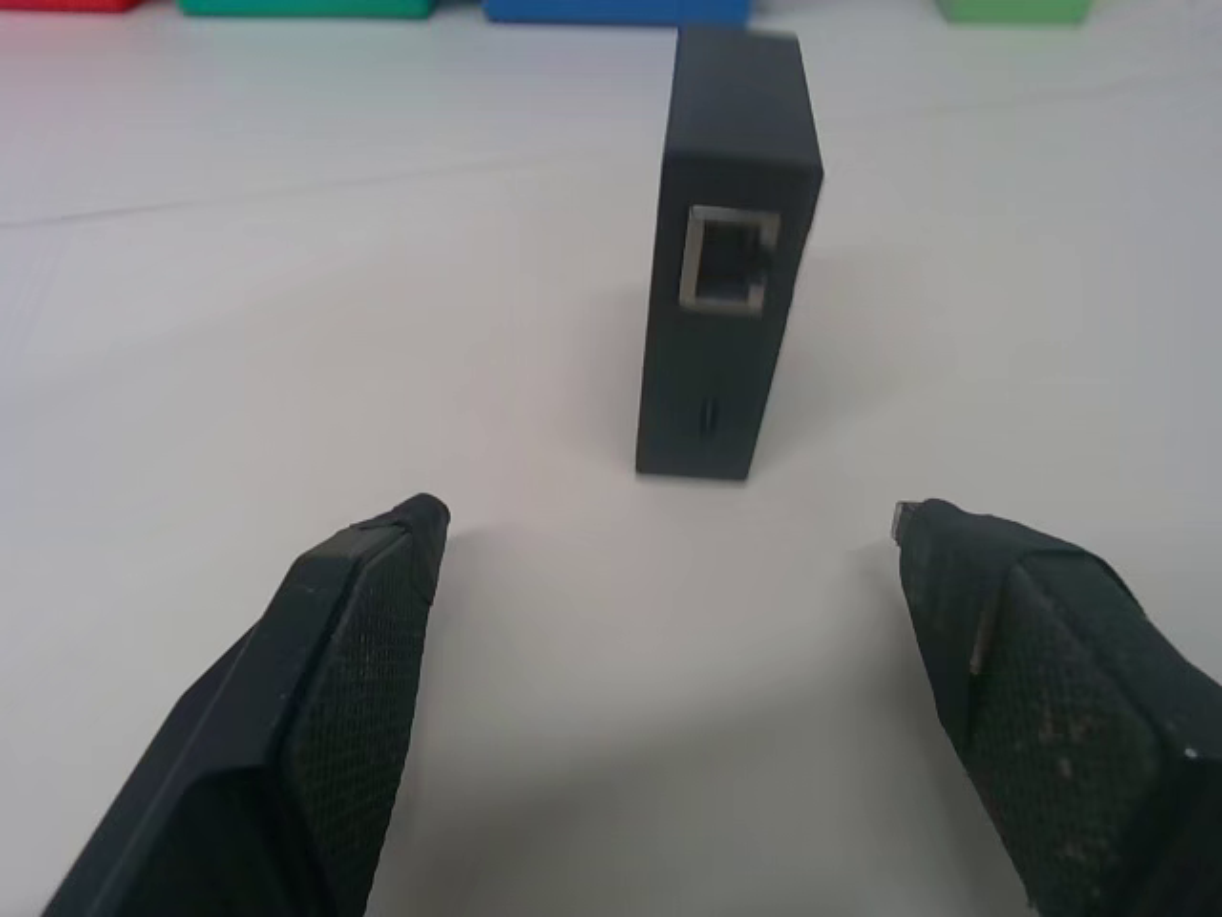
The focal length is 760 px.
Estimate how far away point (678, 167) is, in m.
0.089
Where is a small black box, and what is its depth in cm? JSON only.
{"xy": [739, 161], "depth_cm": 8.8}
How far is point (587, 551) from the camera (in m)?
0.117
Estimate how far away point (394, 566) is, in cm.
8.1
